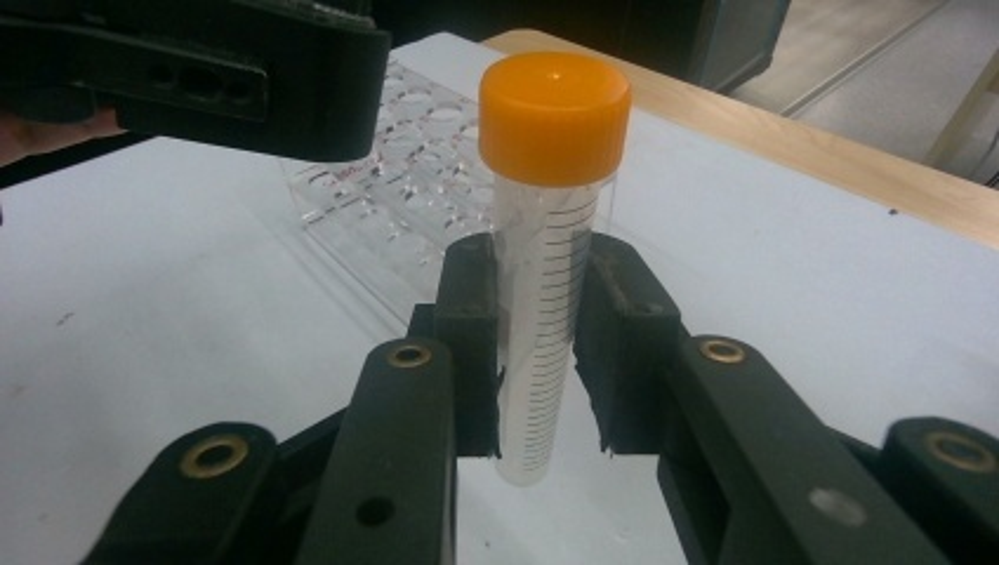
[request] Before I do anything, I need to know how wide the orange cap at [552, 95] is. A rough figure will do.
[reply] About 2 centimetres, judging by the image.
